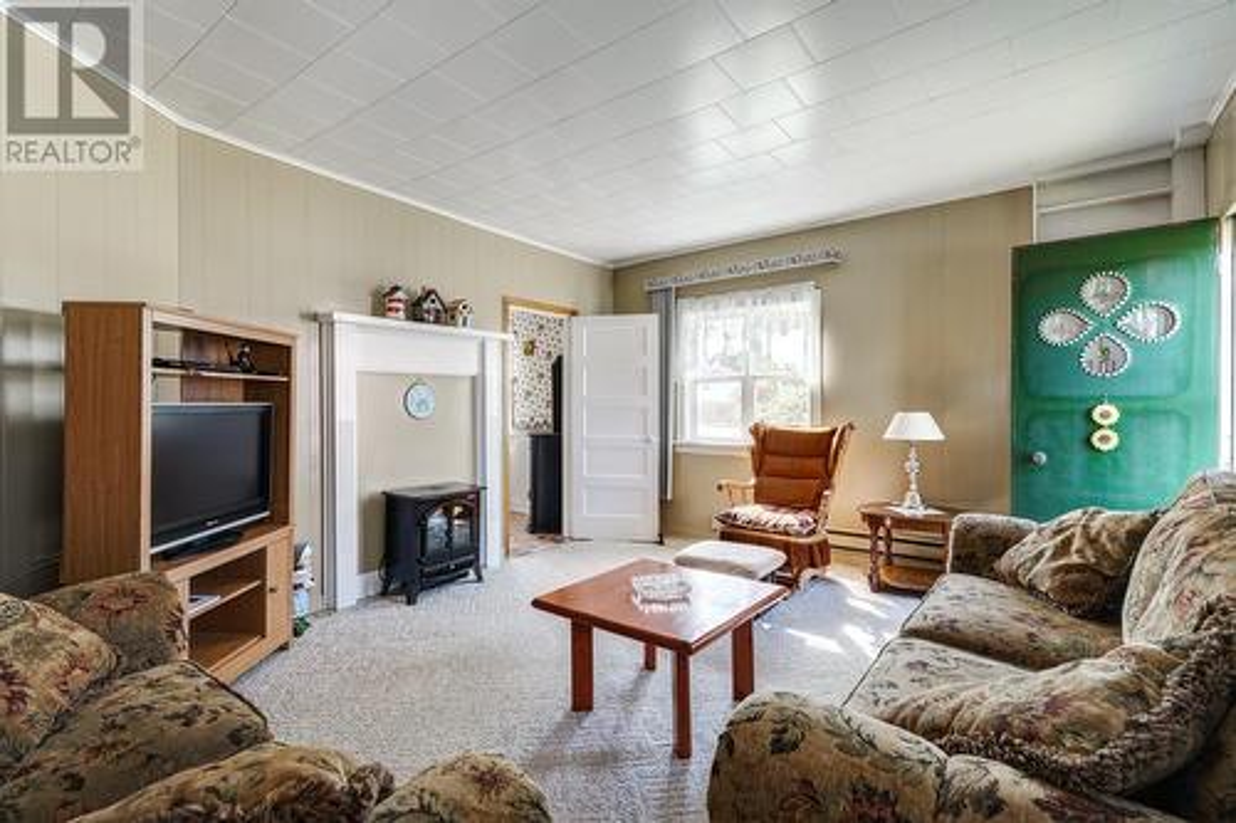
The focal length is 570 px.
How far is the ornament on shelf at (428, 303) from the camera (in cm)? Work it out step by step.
Edges: (428, 286), (428, 323)
Actual size ≈ 25.0 cm
Size in the image = 323 − 286 = 37 px
Depth = focal length × actual size ÷ size in the image = 570 × 25.0 ÷ 37 = 385.1 cm
